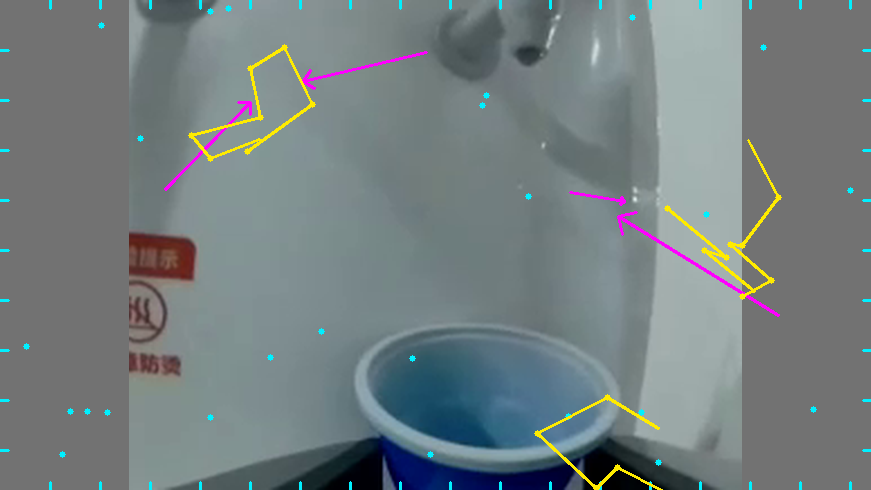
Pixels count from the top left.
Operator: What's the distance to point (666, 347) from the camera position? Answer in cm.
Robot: 44.1 cm
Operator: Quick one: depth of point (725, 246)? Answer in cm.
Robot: 47.2 cm
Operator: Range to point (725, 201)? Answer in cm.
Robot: 47.9 cm
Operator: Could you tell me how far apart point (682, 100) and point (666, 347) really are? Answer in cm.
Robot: 42.0 cm
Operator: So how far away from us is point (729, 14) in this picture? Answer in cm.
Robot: 51.2 cm
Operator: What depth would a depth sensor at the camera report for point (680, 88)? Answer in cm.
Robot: 47.6 cm
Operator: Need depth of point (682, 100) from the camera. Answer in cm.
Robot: 47.6 cm
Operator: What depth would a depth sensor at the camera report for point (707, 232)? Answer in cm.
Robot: 46.8 cm
